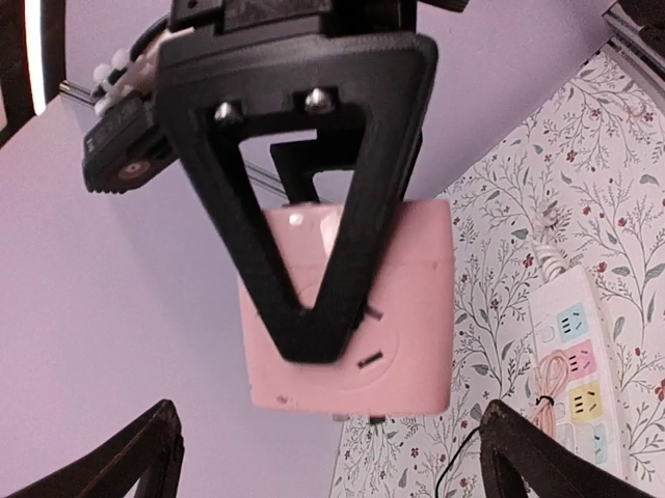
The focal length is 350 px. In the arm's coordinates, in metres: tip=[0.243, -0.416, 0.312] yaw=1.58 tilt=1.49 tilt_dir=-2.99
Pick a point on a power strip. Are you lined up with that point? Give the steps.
Power strip: at (568, 322)
Going straight down, the gripper lands at: (330, 426)
Error right in the picture ≈ 0.005 m
Error up in the picture ≈ 0.154 m
Picture right, in the arm's axes = (cos(yaw), sin(yaw)) = (cos(1.58), sin(1.58)) = (-0.009, 1.000)
Picture up, in the arm's axes = (-sin(yaw), cos(yaw)) = (-1.000, -0.009)
Move = error right * picture right + error up * picture up = 0.005 * (-0.009, 1.000) + 0.154 * (-1.000, -0.009) = (-0.154, 0.004) m
Goal = tip + move = (0.243, -0.416) + (-0.154, 0.004) = (0.089, -0.412) m
Length of the move = sqrt((-0.154)^2 + 0.004^2) = 0.154 m
Lined up (within 0.02 m)? 0.154 >= 0.02, so no
